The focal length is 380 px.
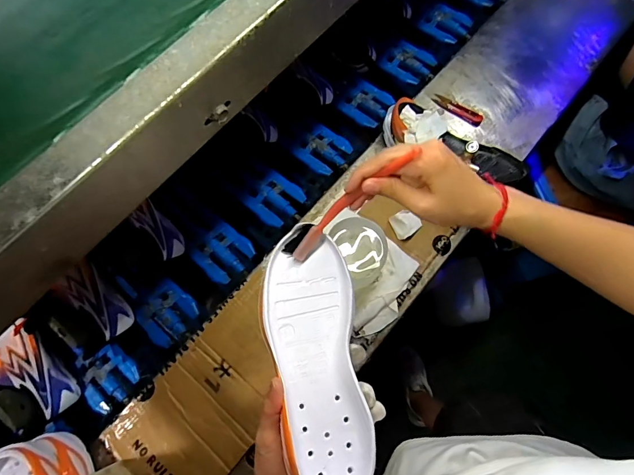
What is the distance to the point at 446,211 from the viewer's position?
1.060 feet

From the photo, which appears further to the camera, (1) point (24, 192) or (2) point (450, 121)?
(2) point (450, 121)

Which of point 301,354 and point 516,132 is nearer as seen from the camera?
point 301,354

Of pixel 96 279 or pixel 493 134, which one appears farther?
pixel 493 134

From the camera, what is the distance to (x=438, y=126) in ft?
2.09

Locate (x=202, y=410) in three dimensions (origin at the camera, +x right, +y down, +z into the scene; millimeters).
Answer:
(-172, 260, 572)

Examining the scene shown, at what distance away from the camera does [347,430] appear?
345 mm

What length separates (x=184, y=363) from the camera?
1.938ft

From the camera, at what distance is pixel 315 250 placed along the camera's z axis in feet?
1.33

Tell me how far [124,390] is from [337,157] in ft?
1.83

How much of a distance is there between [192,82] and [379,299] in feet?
1.38

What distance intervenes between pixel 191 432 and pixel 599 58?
3.368 ft

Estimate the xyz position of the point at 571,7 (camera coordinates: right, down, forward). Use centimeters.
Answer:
(54.6, -49.2, 80.6)

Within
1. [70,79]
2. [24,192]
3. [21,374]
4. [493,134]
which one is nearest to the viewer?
[24,192]

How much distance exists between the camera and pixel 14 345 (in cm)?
60.7

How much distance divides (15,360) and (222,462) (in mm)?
364

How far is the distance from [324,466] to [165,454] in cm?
33.9

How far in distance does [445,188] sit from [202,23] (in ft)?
0.82

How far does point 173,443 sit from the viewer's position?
1.837ft

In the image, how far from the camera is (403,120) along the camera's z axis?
665 mm

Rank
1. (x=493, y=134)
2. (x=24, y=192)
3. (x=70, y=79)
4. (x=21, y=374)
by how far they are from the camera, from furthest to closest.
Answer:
(x=493, y=134), (x=21, y=374), (x=70, y=79), (x=24, y=192)

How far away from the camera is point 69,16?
1.090ft

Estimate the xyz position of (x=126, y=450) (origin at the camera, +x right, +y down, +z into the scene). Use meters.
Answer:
(-0.277, 0.311, 0.555)
